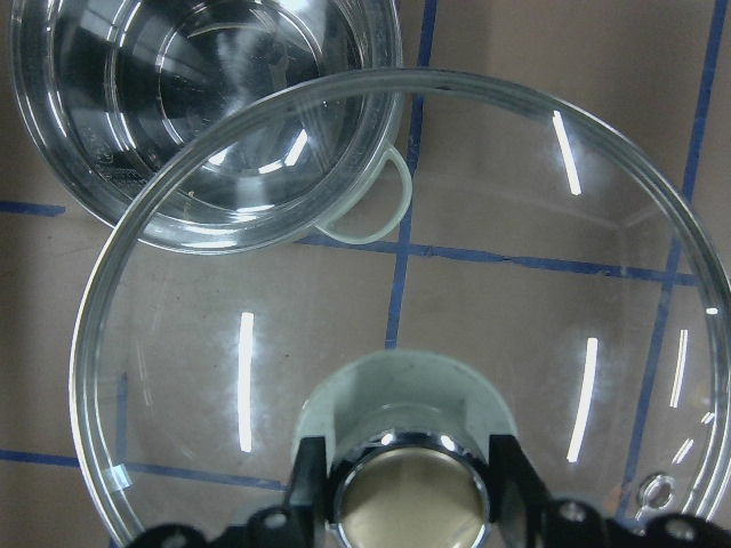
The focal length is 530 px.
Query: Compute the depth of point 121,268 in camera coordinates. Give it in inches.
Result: Estimated at 7.7 in.
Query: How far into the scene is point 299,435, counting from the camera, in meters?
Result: 0.165 m.
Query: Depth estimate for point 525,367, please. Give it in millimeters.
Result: It's 478 mm away.
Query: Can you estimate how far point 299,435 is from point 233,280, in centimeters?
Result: Around 32.6 cm, point to point.
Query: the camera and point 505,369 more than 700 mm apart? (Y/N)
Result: N.
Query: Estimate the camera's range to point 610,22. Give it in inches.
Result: Somewhere near 17.0 in.
